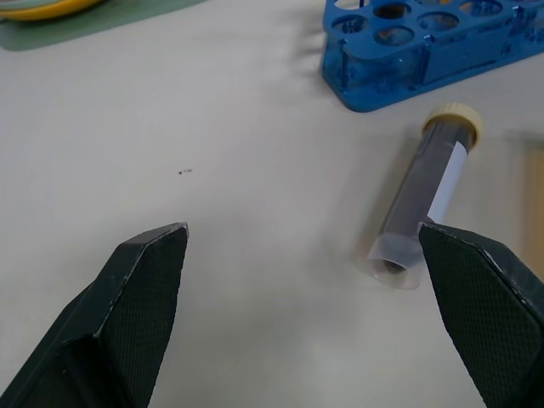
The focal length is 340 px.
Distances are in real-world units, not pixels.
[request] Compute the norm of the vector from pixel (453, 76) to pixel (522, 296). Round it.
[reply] Approx. 25cm
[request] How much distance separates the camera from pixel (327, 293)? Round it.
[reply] Approx. 17cm
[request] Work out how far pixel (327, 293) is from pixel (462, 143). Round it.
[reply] Approx. 11cm
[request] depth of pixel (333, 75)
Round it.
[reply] Approx. 27cm
